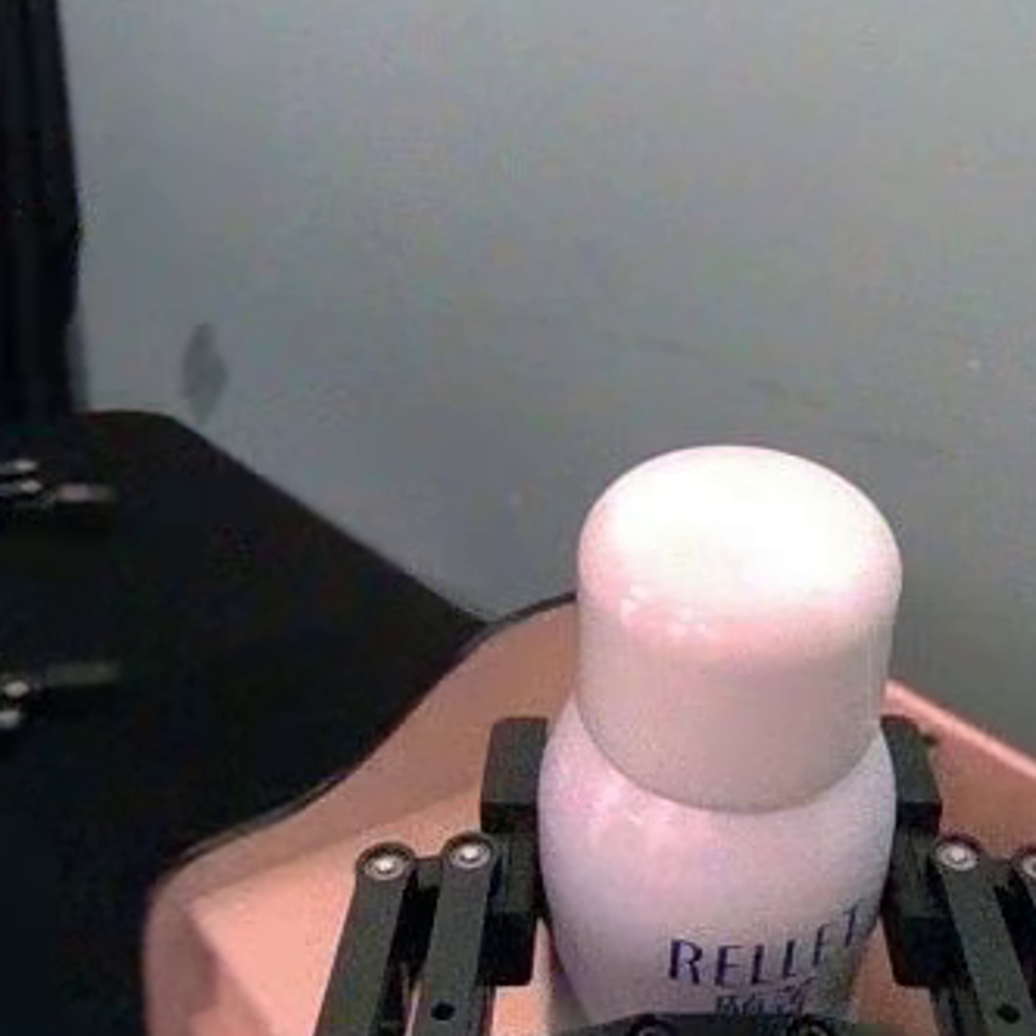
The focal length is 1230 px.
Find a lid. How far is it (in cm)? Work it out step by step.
Position in the image: (734, 563)
Edges: (739, 447), (739, 806)
Size in pixels = 806 - 447 = 359 px
True size ~ 3.7 cm
Distance = focal length * true size / size in pixels = 1230 * 3.7 / 359 = 12.7 cm
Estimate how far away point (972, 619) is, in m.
0.435
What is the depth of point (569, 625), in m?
0.388
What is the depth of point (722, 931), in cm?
12.4
